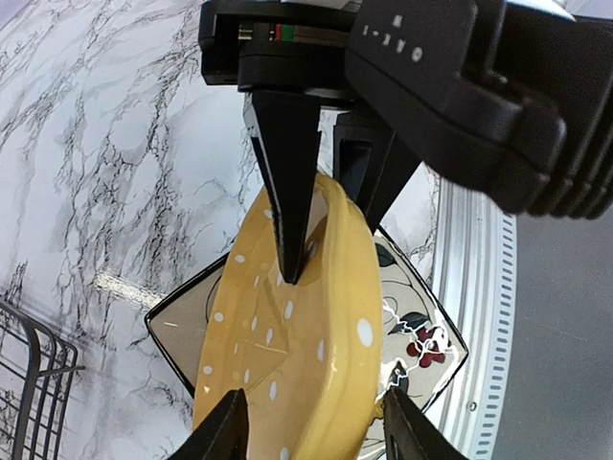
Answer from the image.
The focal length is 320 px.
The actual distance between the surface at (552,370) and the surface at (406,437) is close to 40.4 centimetres.
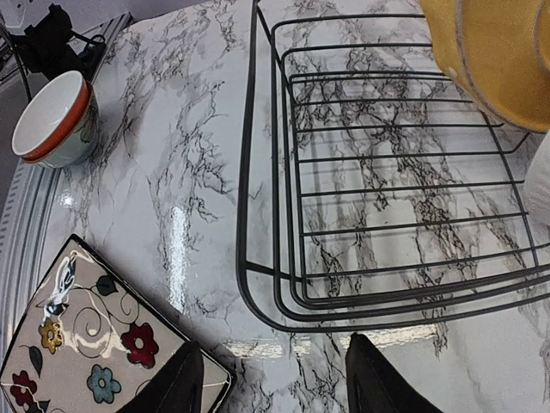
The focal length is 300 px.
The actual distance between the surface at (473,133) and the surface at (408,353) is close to 21.1 centimetres.
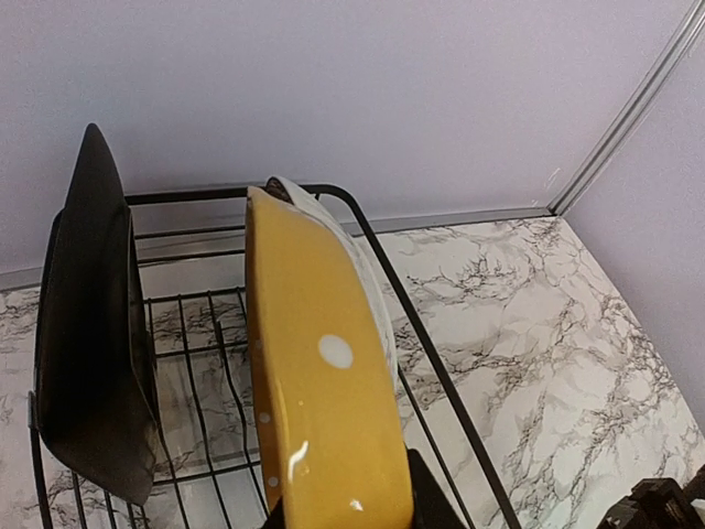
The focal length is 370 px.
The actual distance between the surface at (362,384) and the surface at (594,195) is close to 79.4 centimetres.
